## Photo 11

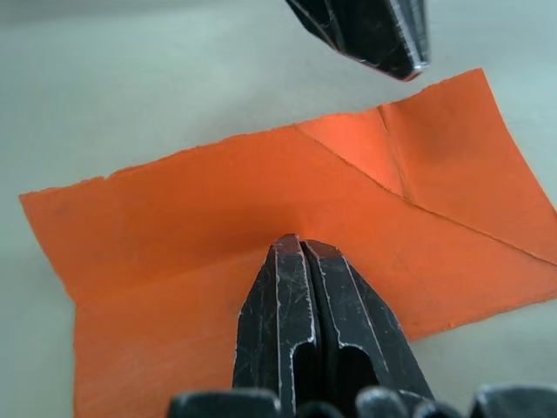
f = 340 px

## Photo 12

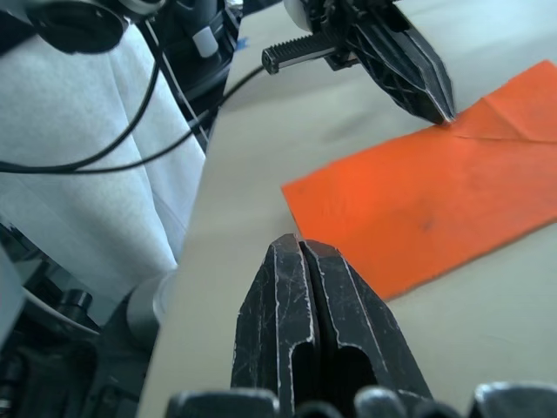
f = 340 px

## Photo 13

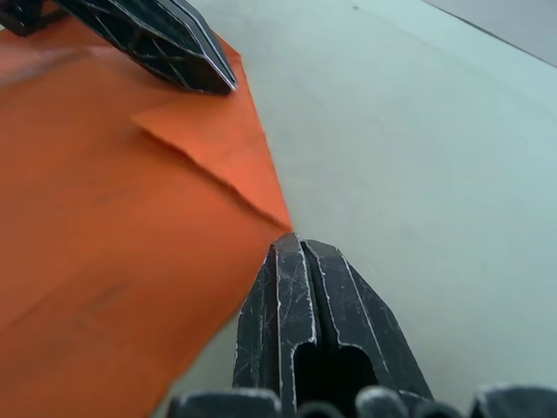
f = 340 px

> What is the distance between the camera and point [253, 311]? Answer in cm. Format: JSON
{"answer_cm": 6.6}
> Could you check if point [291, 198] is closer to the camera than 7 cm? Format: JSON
{"answer": false}
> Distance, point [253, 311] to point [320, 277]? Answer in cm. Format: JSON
{"answer_cm": 1.5}
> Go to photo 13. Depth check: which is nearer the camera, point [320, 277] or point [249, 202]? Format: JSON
{"answer": "point [320, 277]"}
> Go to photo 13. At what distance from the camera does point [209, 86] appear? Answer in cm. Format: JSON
{"answer_cm": 14.4}
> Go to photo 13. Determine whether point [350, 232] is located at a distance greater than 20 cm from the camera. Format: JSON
{"answer": false}
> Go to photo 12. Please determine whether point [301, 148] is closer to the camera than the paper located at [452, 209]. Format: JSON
{"answer": false}
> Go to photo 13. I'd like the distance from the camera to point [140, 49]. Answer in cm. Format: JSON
{"answer_cm": 13.3}
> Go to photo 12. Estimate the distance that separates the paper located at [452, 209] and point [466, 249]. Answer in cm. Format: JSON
{"answer_cm": 2.0}
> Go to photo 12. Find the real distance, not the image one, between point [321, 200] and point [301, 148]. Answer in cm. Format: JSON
{"answer_cm": 7.7}
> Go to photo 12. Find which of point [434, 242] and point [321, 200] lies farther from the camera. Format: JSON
{"answer": "point [321, 200]"}
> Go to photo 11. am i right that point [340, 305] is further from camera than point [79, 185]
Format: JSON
{"answer": false}
